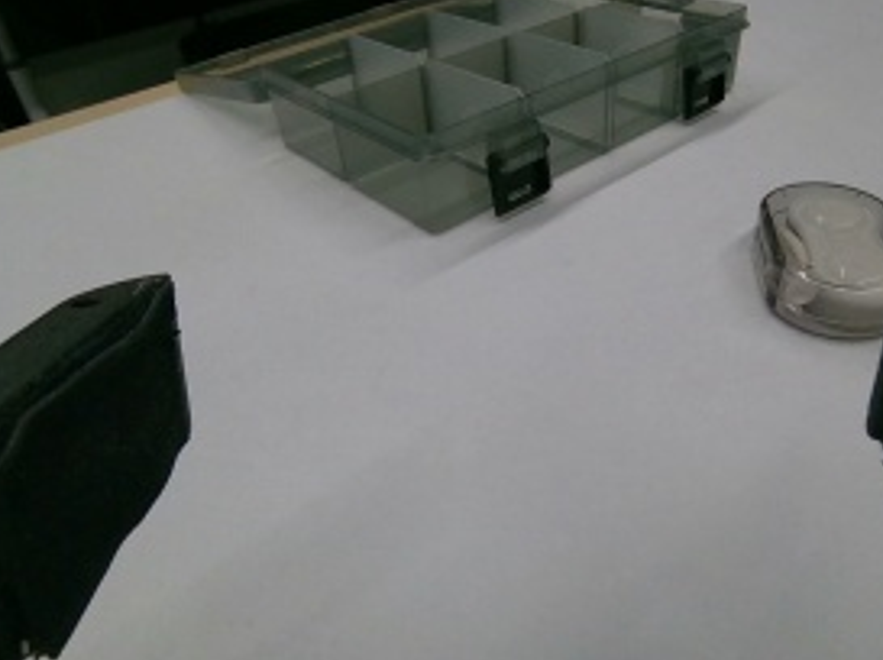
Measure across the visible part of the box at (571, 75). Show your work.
Actual span ~ 21.7 cm
Opposite edges: (296, 151), (745, 28)
Span in pixels = sqrt((745 - 296)**2 + (151 - 28)**2) = 466 px
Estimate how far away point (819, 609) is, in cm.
13.9
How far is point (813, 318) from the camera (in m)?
0.200
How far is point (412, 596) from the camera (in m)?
0.148
